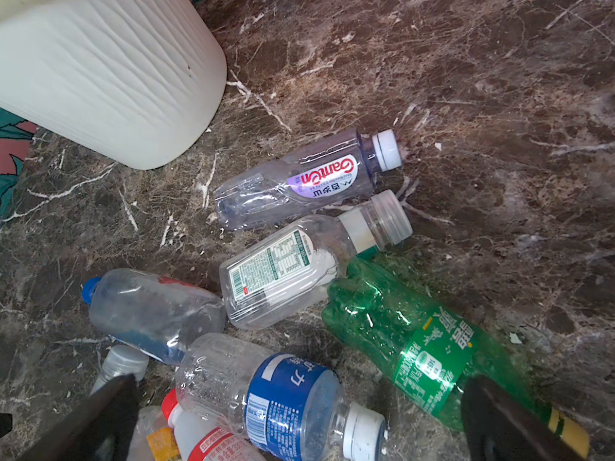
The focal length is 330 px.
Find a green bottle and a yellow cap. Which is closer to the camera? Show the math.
Green bottle: at (429, 349), depth ≈ 19.8 cm
Yellow cap: at (569, 426), depth ≈ 17.8 cm
Comparison: 17.8 < 19.8
Closer: yellow cap
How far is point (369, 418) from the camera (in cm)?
21.9
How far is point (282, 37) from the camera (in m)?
0.439
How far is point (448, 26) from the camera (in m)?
0.337
